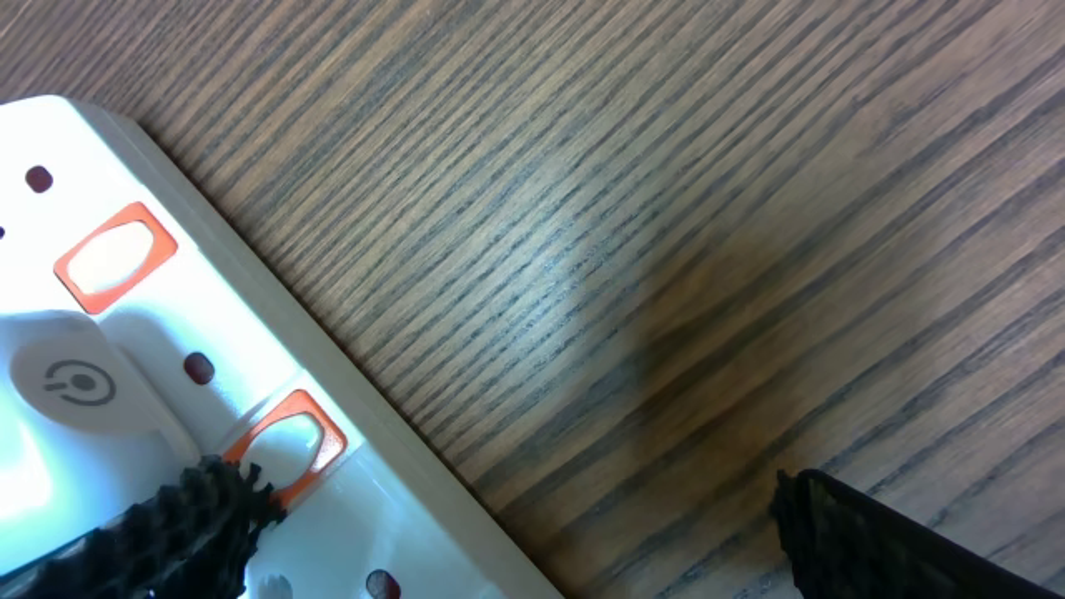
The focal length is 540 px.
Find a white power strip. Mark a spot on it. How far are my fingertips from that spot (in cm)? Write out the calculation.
Where the fingertips would meet: pixel (526, 495), depth ≈ 9.5 cm
White power strip: pixel (123, 252), depth ≈ 11.2 cm
Forward = object depth − fingertip depth = 11.2 − 9.5 = 1.7 cm
Right of the fingertips ≈ -8.4 cm
Down from the fingertips ≈ -4.4 cm
Straight-line distance = √(forward² + right² + down²) = √(1.7² + (-8.4)² + (-4.4)²) = 9.6 cm
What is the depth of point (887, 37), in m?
0.10
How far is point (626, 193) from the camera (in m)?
0.11
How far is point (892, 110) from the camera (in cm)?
10.5
